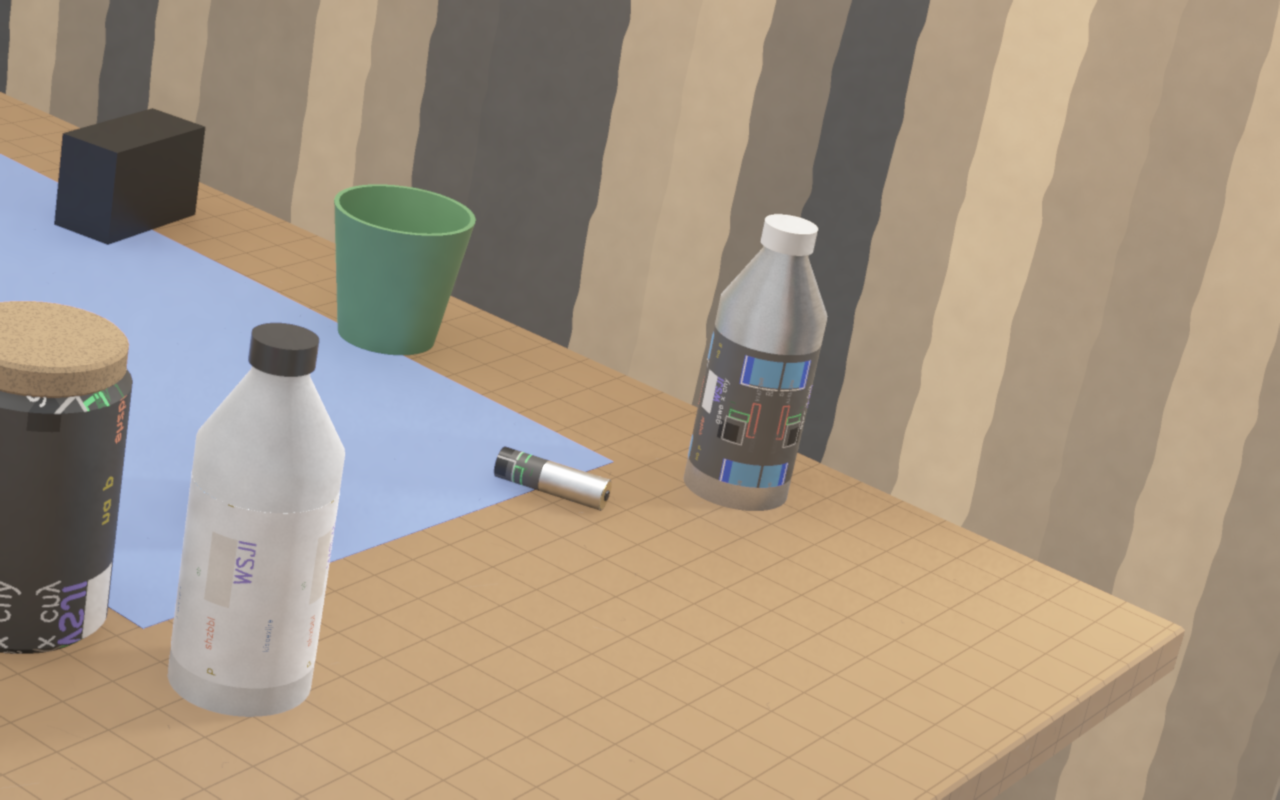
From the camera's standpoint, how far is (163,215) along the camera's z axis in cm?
168.9

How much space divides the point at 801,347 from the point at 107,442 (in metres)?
0.434

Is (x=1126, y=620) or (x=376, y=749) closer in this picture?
(x=376, y=749)

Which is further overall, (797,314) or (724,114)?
(724,114)

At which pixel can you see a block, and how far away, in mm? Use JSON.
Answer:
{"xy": [128, 175], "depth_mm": 1638}

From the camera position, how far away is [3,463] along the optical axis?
111.0 centimetres

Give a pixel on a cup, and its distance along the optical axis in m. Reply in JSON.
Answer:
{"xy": [396, 266], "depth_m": 1.525}

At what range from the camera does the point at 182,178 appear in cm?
169.5

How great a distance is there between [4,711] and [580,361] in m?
0.576

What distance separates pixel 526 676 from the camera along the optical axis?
1.222m

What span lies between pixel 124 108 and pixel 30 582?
1107 millimetres

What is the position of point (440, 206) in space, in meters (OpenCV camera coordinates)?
(-0.126, -0.122, 1.589)

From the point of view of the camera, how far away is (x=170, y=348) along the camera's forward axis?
59.34 inches

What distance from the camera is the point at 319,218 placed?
6.785 feet

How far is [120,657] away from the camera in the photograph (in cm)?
117.0

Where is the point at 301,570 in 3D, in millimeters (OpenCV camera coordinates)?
(-151, 76, 1122)

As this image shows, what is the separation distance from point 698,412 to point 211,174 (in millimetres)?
816

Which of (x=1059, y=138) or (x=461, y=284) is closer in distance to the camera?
(x=1059, y=138)

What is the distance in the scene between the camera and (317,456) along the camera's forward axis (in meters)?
1.106
